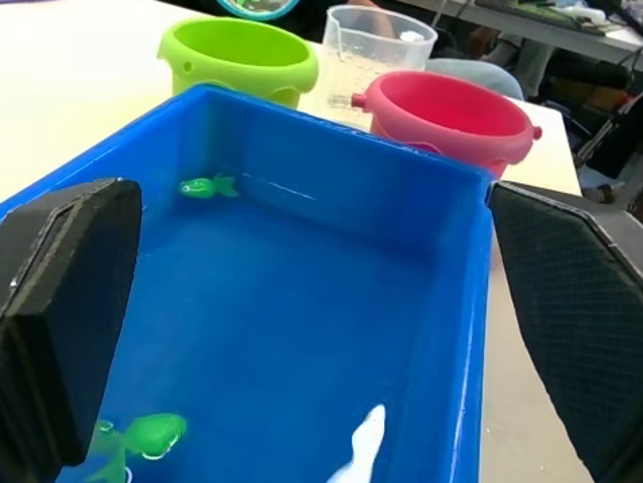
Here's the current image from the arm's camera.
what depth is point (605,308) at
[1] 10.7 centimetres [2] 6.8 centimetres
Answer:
[2] 6.8 centimetres
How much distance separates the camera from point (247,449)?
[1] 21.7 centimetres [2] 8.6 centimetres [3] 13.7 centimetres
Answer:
[1] 21.7 centimetres
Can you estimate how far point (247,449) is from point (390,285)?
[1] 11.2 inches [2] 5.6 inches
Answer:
[2] 5.6 inches
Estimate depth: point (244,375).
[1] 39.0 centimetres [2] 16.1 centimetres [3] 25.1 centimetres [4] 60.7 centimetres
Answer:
[3] 25.1 centimetres
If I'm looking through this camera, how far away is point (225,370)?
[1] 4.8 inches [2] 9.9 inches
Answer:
[2] 9.9 inches
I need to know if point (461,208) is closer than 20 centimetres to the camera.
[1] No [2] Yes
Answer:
[1] No
